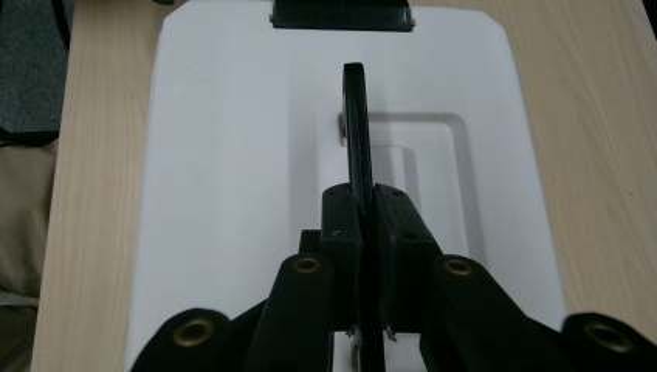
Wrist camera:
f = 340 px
the black handle at <357, 132> observed depth	4.2 inches.
depth at the white box lid at <225, 155>	5.0 inches.
camera depth of the spot at pixel <55, 143>	14.4 inches.
